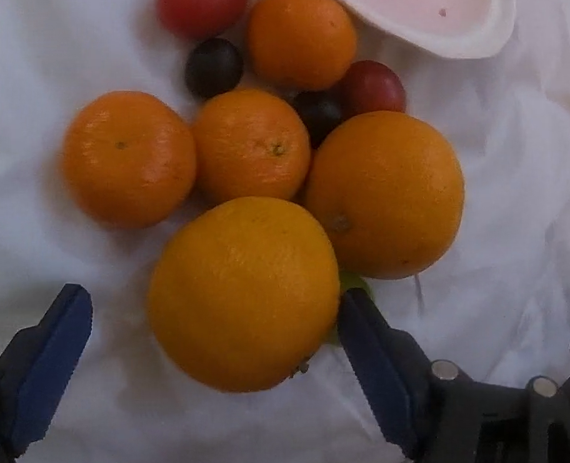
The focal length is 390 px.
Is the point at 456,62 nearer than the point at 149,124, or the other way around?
the point at 149,124

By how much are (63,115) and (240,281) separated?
0.082m

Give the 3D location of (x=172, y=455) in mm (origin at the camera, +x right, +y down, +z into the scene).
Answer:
(-42, 96, 137)

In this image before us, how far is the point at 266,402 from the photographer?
148 millimetres

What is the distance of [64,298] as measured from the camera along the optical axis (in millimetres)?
95

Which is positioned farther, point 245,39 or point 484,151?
point 484,151

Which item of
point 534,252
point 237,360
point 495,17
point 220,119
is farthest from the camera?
point 534,252

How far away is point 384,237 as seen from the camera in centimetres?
12.8

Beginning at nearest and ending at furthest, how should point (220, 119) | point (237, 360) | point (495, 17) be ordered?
point (237, 360) → point (220, 119) → point (495, 17)

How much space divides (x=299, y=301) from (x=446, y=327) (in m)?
0.113

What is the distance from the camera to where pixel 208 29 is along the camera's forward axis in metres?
0.120

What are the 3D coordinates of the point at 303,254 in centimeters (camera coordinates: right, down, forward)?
(0.5, 0.6, 10.3)

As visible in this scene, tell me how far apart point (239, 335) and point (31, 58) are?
11.2 cm

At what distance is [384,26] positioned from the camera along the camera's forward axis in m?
0.132

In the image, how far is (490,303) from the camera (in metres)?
0.186

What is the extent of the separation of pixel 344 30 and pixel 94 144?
97 mm

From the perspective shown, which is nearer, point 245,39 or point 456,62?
point 245,39

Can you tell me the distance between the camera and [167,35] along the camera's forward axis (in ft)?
0.406

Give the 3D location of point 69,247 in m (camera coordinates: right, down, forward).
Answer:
(-0.070, 0.006, 0.113)

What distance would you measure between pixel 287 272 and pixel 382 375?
0.118ft

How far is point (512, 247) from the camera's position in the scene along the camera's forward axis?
193mm

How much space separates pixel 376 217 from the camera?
0.125m

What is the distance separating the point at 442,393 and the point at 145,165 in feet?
0.313
